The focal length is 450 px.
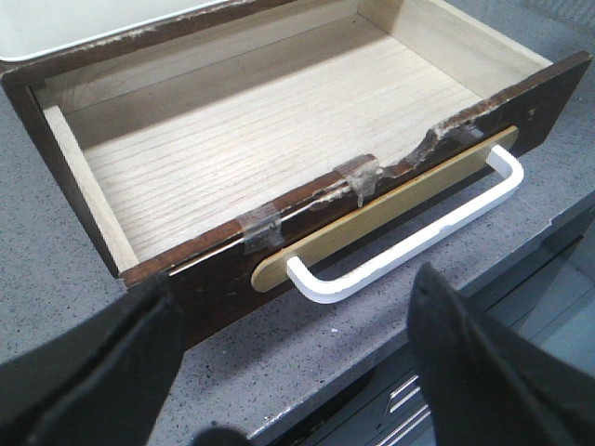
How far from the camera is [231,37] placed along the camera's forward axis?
412 millimetres

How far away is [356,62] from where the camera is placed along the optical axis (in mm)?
426

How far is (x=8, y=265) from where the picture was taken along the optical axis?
0.428 metres

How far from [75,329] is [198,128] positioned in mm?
305

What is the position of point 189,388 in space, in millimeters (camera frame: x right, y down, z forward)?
(-82, 141, 346)

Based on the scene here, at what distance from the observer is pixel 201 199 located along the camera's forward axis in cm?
32.5

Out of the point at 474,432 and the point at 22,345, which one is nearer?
the point at 474,432

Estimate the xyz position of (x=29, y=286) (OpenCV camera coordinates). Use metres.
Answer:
(-0.241, 0.075, 0.411)

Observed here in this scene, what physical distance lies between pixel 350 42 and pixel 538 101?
0.665ft

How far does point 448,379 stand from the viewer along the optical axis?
0.092m

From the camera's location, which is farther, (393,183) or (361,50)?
(361,50)

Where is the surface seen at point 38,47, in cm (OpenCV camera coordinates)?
(-15.3, -9.1, 27.1)

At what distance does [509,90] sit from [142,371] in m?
0.263

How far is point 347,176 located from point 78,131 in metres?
0.242

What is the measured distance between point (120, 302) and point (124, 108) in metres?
0.329

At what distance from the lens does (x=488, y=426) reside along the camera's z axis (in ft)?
0.255

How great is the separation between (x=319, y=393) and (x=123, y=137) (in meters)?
0.251

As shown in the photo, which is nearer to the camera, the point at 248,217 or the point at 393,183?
the point at 248,217

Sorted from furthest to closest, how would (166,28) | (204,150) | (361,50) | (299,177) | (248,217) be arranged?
(361,50)
(204,150)
(299,177)
(166,28)
(248,217)

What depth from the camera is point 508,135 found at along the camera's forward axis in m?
0.294

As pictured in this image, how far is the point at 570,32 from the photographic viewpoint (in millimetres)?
663

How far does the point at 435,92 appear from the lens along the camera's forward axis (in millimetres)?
393

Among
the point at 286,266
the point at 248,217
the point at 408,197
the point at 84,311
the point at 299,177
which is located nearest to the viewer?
the point at 248,217
